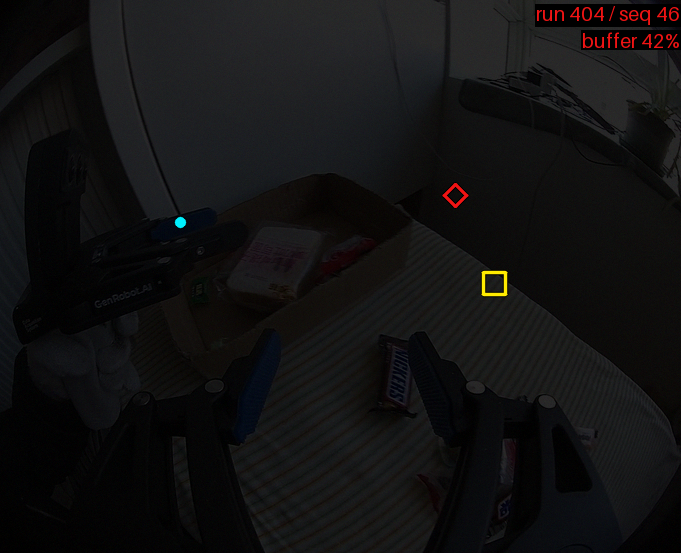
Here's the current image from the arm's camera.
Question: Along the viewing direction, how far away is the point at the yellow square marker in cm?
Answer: Depth: 27.5 cm.

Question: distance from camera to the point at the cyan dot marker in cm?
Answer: That's 17.6 cm.

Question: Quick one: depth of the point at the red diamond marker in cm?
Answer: Its depth is about 63.6 cm.

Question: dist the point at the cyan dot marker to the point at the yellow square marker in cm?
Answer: Just about 33.0 cm.

